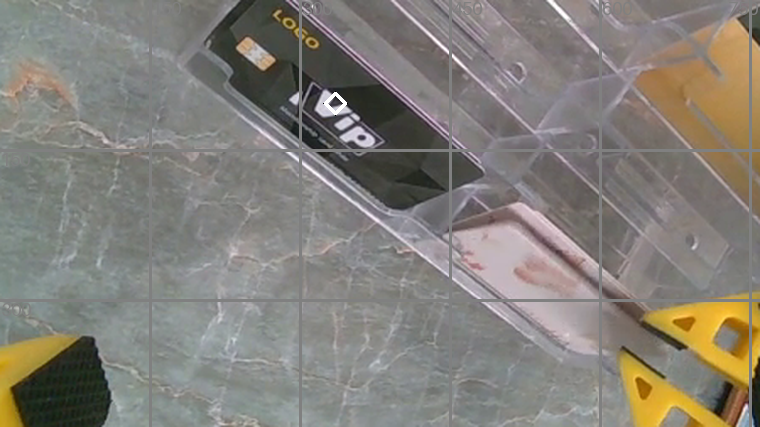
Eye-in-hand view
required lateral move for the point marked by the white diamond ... Left.
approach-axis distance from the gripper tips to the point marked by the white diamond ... 11.6 cm.
